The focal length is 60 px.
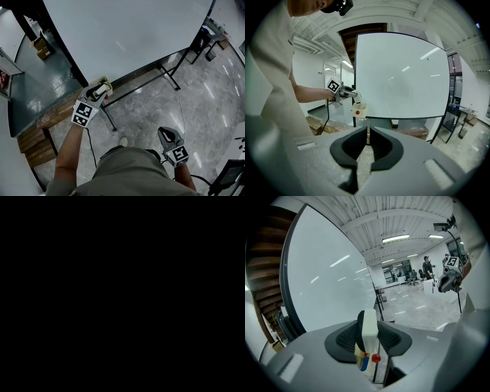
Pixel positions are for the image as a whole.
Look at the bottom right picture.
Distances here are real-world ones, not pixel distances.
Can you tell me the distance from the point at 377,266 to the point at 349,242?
14.375 feet

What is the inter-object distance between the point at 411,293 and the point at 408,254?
355.2cm

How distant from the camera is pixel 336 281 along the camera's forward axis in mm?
238

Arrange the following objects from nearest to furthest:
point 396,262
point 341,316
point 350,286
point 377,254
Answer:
1. point 341,316
2. point 350,286
3. point 377,254
4. point 396,262

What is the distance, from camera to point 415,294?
2.44 meters

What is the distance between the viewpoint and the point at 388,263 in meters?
4.21

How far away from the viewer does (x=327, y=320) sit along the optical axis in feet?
0.49

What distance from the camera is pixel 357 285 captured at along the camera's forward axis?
443mm

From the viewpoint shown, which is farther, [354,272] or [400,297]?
[400,297]

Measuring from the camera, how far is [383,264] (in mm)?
4329

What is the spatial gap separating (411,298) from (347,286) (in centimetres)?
285.0

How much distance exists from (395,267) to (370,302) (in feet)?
15.58

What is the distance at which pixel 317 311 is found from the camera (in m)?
0.13

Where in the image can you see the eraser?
(370,324)

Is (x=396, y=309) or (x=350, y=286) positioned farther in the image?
(x=396, y=309)

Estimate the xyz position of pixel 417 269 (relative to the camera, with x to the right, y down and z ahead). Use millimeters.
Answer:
(4441, -2089, 3977)

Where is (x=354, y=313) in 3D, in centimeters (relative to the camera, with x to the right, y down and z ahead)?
(-7.1, 11.4, 29.9)

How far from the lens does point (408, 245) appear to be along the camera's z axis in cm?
271.7

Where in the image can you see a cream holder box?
(368, 364)
